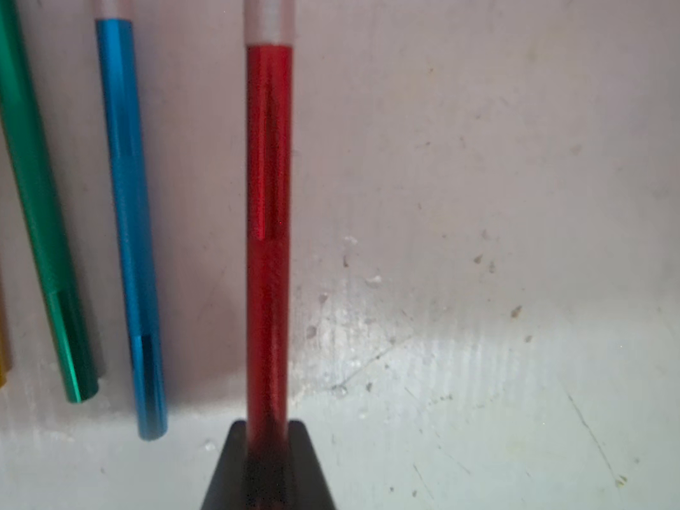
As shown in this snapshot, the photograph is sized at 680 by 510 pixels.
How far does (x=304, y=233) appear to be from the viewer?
0.354 feet

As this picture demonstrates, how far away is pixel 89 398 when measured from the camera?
0.098m

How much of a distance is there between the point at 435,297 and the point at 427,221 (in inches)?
0.80

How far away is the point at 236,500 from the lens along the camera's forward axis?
0.242ft

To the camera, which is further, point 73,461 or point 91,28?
point 73,461

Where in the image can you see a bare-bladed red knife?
(268, 161)

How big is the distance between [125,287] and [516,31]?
11.1 centimetres

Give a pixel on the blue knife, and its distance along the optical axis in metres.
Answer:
(130, 226), 0.090 metres

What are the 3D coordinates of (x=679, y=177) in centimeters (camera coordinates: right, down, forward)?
(9.2, -2.1, 13.6)

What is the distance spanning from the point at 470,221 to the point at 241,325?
0.065 meters

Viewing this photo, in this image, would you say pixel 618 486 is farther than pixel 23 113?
Yes

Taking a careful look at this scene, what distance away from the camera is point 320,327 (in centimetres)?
11.7

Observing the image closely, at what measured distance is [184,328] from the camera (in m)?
0.106

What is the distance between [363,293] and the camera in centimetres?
11.8

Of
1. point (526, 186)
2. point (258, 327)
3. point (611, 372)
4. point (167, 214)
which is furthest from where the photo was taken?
point (611, 372)

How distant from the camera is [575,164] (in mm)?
125

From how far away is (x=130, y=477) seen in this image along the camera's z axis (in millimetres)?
113

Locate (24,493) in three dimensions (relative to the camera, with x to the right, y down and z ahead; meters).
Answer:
(-0.082, 0.058, 0.105)

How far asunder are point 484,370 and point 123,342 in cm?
10.0
